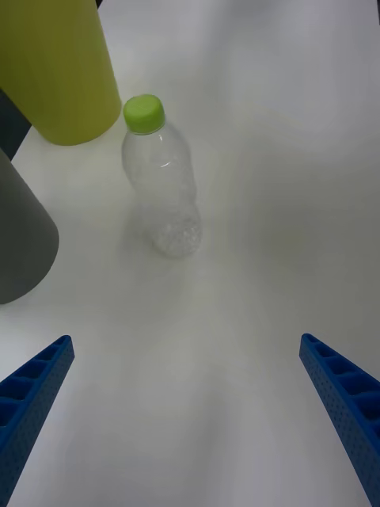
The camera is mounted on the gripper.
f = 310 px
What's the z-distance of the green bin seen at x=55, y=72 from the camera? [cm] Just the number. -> 41.4
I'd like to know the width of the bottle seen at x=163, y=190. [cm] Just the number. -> 5.9
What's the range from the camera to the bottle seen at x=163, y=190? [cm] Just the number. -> 28.7
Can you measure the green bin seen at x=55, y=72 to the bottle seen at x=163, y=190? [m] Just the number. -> 0.274
